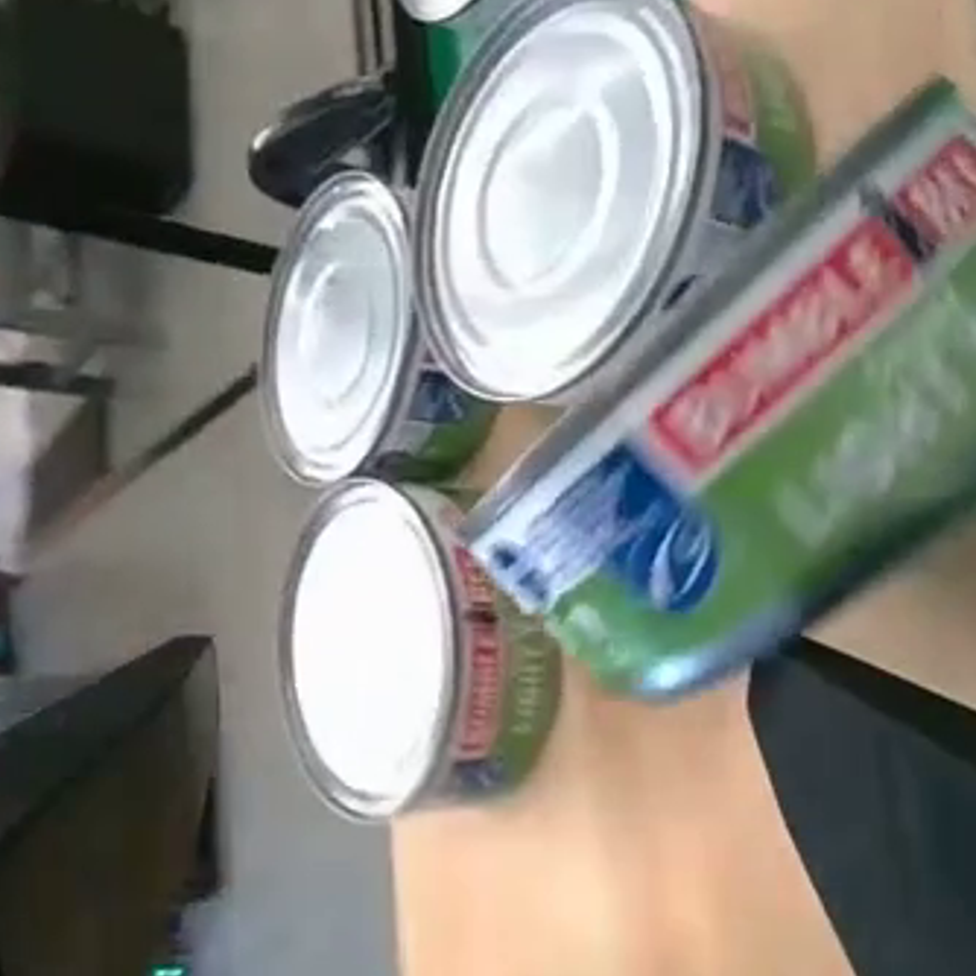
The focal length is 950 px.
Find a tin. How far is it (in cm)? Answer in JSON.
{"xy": [419, 664], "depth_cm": 21.0}
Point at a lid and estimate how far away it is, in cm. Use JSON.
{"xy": [340, 337], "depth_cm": 24.8}
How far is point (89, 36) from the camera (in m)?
2.887
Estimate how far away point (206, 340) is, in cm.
284.4
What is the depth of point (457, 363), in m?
0.208
